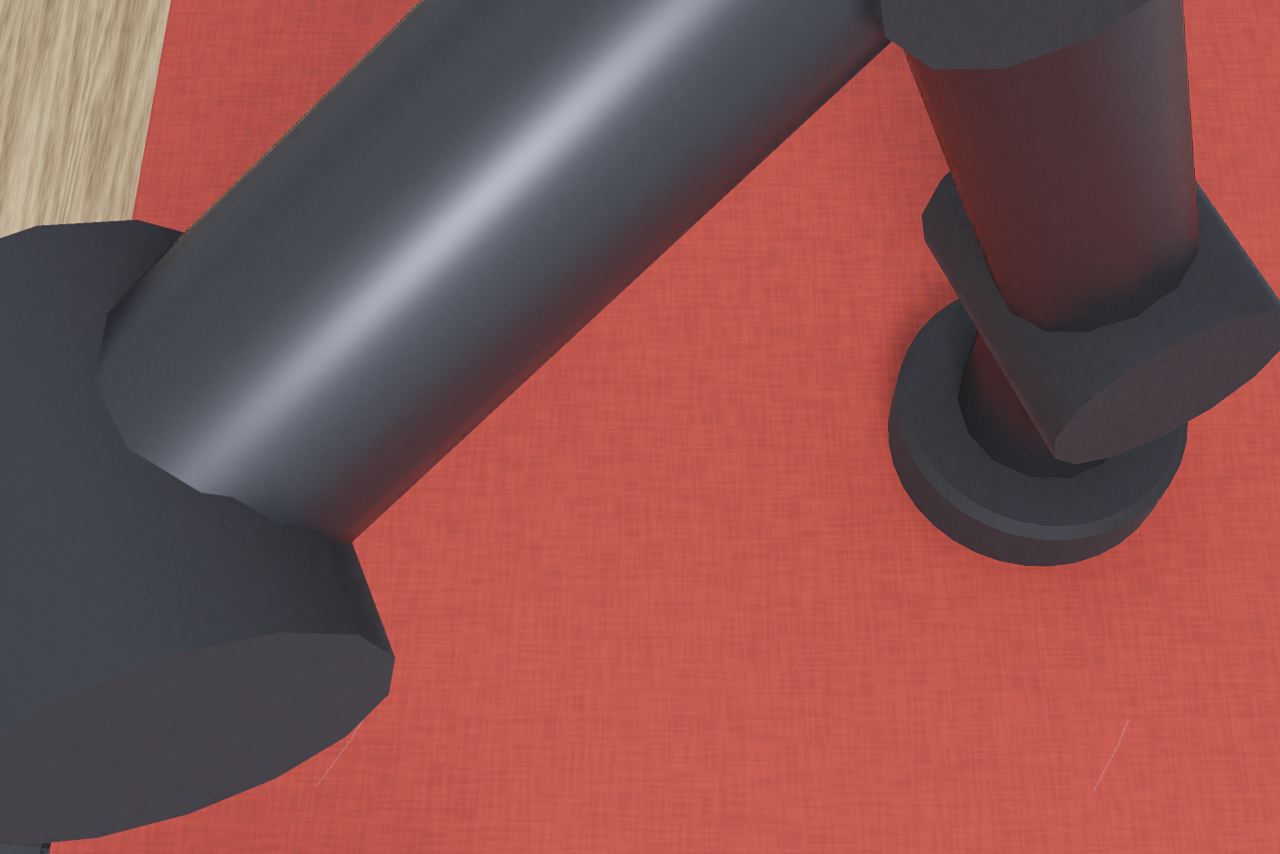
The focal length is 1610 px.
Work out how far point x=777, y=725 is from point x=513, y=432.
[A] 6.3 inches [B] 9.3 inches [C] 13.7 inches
[A]

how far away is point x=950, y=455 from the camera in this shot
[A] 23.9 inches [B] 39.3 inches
[A]

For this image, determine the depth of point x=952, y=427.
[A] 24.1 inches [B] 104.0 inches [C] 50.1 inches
[A]

